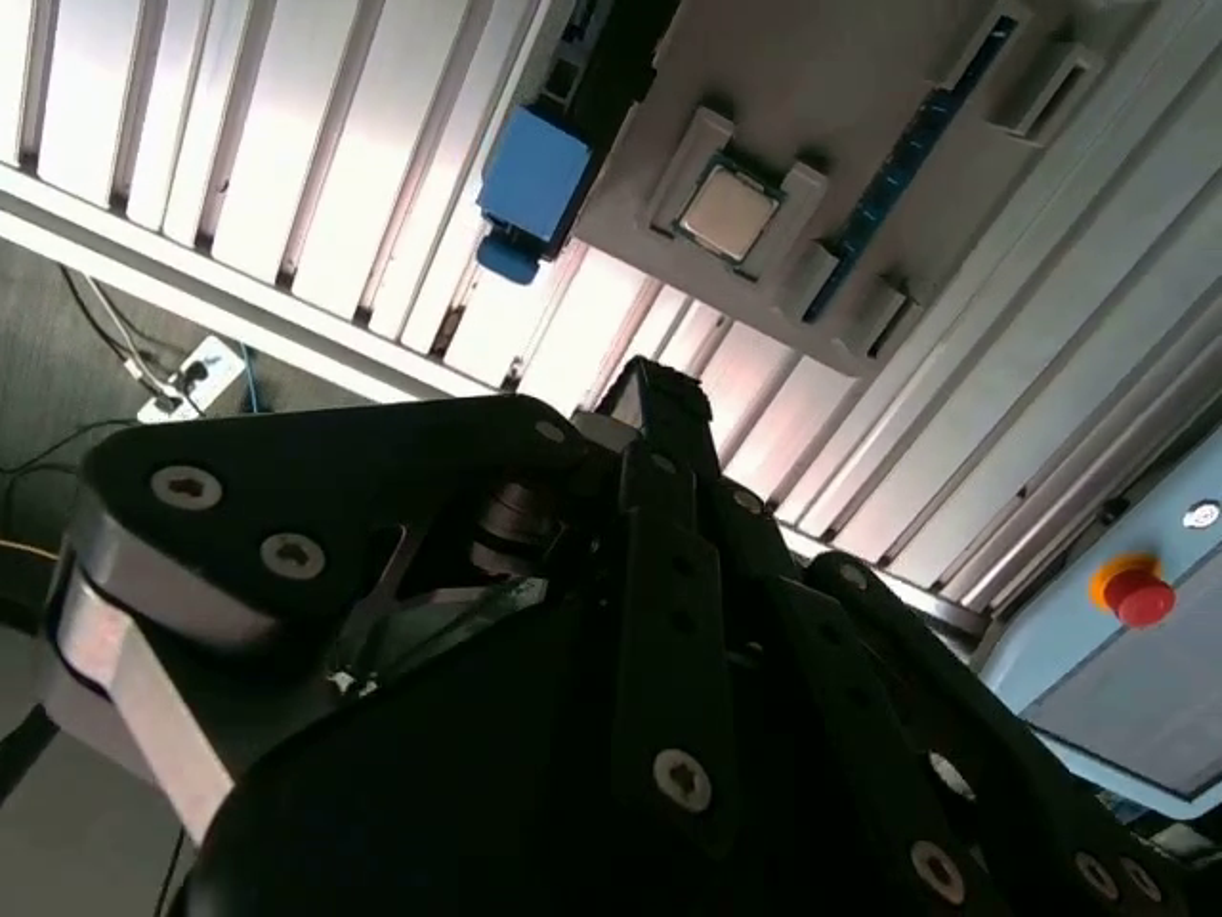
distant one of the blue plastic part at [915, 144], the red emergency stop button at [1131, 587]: the red emergency stop button
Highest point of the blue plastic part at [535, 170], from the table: 0.161 m
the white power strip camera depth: 1.275 m
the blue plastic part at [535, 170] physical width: 0.021 m
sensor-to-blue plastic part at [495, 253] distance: 0.193 m
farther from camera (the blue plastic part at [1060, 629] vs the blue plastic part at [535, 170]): the blue plastic part at [1060, 629]
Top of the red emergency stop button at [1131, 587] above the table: 0.062 m
